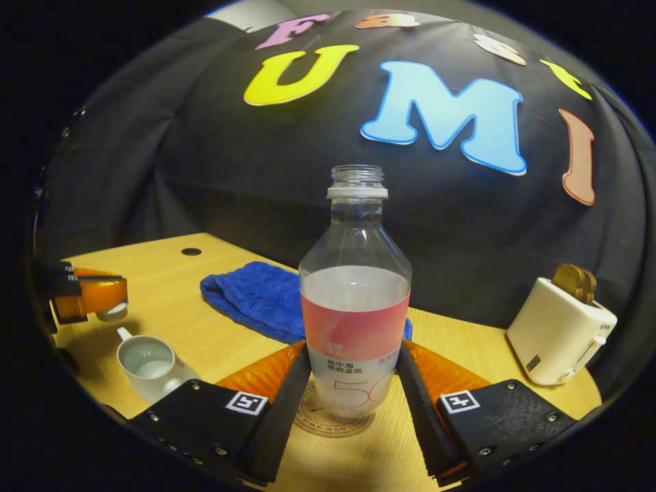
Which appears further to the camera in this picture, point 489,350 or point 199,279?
point 199,279

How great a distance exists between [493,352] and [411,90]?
627mm

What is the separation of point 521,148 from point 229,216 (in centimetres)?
77.0

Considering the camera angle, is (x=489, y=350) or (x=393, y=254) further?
(x=489, y=350)

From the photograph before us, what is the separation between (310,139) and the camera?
45.3cm

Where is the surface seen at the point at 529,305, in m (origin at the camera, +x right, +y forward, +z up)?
(0.371, 0.261, -0.125)

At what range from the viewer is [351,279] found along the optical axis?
0.302 feet

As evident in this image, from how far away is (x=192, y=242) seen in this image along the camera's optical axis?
0.626m

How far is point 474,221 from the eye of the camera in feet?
1.139

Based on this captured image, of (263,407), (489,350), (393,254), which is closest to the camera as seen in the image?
(263,407)

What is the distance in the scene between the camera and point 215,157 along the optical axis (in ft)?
1.870

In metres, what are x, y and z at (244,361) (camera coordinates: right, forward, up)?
(-0.106, 0.218, -0.157)

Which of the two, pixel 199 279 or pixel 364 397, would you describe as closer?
pixel 364 397

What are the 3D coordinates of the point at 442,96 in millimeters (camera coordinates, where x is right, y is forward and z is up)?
(232, 316, 372)

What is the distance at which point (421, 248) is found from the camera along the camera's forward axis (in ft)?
1.319

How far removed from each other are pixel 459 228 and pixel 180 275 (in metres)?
0.593

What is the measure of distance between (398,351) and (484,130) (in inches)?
18.60

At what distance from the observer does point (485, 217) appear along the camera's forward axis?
1.104 feet

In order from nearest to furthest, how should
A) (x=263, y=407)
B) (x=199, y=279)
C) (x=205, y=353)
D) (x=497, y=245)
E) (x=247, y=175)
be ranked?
1. (x=263, y=407)
2. (x=205, y=353)
3. (x=497, y=245)
4. (x=199, y=279)
5. (x=247, y=175)

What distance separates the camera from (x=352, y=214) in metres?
0.099

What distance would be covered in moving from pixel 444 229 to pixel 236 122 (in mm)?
661

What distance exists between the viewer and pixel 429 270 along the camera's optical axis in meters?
0.403

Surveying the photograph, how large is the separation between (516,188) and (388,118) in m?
0.309
